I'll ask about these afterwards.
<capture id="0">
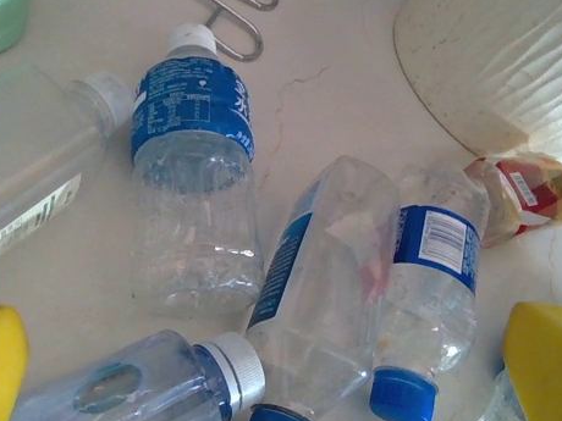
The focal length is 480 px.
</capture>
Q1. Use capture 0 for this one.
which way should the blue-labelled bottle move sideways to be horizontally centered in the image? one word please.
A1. Right.

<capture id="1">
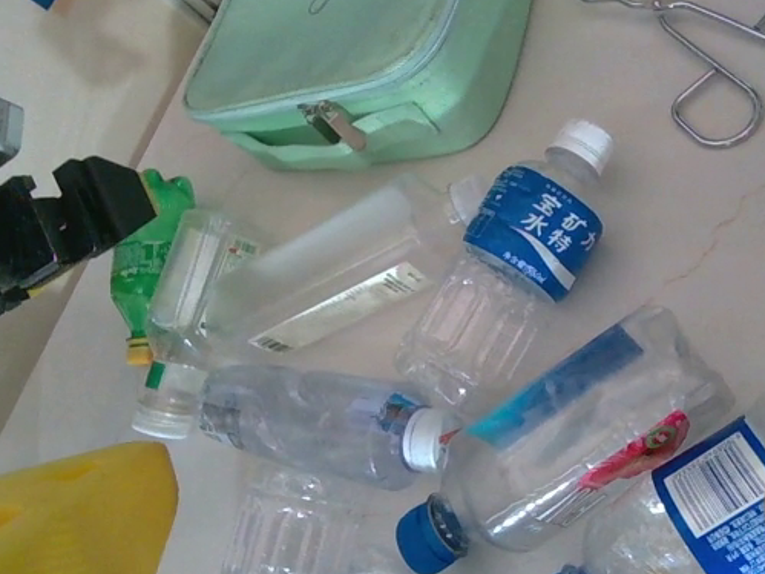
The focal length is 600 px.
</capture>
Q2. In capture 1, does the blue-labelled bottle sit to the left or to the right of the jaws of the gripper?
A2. Right.

